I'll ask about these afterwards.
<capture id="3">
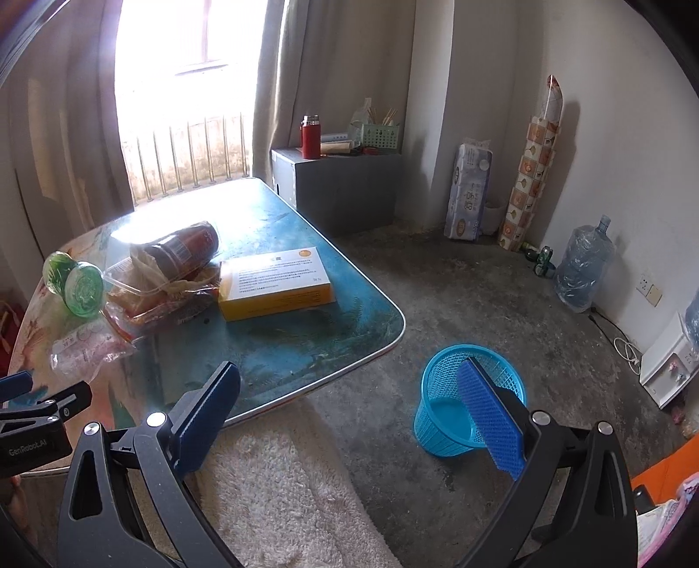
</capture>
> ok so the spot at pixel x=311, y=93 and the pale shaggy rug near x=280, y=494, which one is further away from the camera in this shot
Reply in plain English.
The spot at pixel x=311, y=93 is the farther one.
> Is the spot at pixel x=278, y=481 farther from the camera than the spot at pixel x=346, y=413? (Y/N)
N
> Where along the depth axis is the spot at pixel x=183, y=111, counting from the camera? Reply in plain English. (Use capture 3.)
148.9 centimetres or so.
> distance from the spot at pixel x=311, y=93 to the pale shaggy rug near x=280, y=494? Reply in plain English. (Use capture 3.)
roughly 143.1 centimetres
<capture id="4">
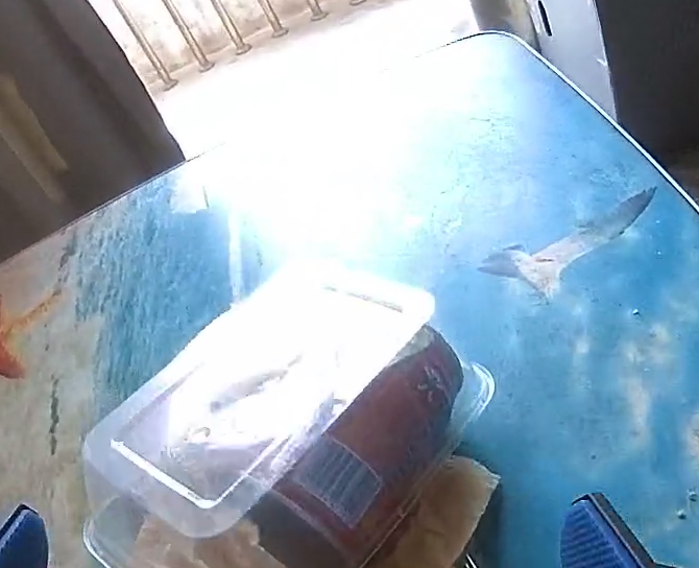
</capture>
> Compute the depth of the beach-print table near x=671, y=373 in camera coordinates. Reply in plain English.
25.2 centimetres or so.
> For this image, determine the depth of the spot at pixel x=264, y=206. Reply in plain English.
45.9 centimetres.
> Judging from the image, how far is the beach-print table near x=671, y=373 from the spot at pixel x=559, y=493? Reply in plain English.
Around 7.3 centimetres.
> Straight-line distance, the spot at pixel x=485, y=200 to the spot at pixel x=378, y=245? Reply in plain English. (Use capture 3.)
They're about 67.8 centimetres apart.
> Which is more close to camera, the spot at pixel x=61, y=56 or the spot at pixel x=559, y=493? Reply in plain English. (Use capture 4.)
The spot at pixel x=559, y=493.
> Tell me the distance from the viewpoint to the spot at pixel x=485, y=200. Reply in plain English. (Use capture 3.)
Depth: 129.5 centimetres.
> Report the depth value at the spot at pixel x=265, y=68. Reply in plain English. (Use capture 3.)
Approximately 90.3 centimetres.
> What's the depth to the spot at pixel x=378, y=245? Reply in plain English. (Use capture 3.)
The depth is 128.2 centimetres.
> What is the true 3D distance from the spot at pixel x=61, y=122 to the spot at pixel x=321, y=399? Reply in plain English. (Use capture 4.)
That's roughly 107.1 centimetres.
